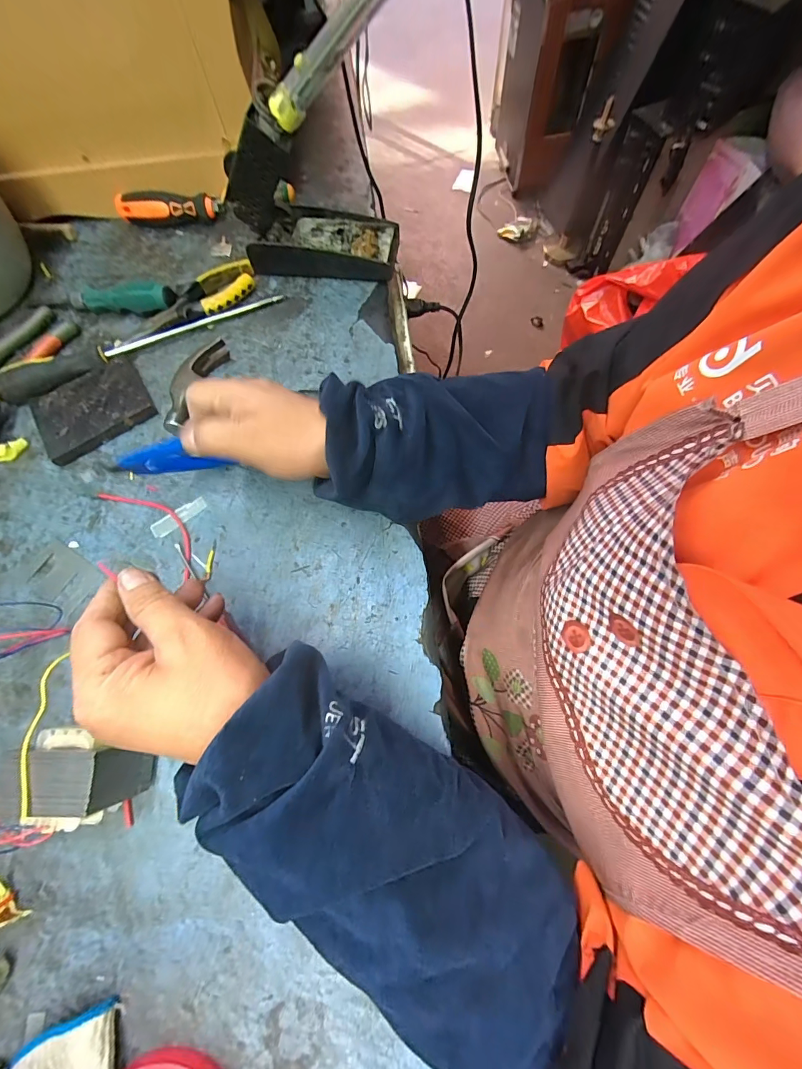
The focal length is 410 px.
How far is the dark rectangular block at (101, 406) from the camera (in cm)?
40.6
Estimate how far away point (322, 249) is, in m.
0.447
